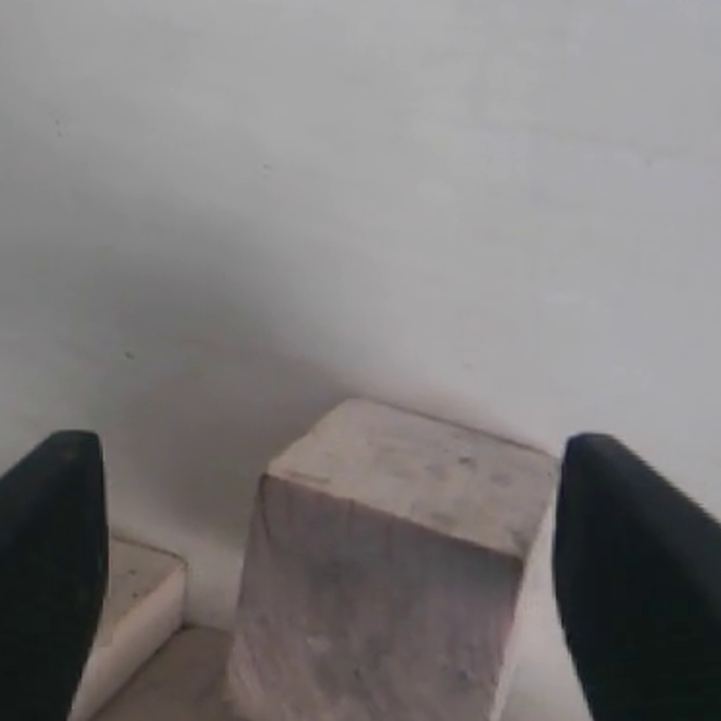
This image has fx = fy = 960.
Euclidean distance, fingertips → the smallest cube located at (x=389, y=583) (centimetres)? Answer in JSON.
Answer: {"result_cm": 1.9}
